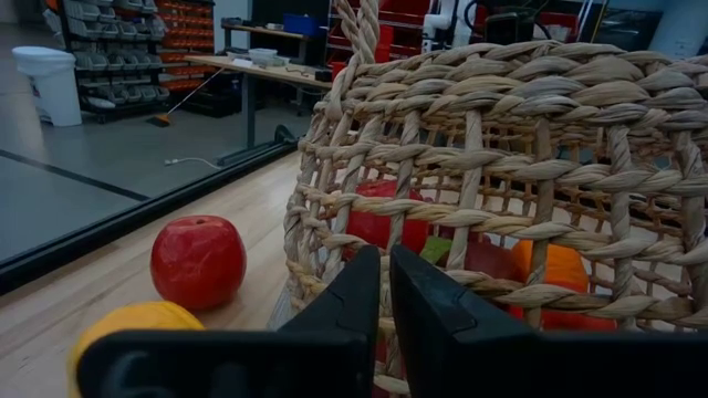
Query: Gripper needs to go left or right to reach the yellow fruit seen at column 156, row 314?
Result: left
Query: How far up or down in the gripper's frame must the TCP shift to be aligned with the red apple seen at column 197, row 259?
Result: 94 mm down
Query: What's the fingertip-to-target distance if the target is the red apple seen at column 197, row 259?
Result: 243 mm
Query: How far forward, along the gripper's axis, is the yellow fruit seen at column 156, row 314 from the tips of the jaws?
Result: 77 mm
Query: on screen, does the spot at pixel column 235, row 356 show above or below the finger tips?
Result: below
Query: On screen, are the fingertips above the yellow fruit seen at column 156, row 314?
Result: yes
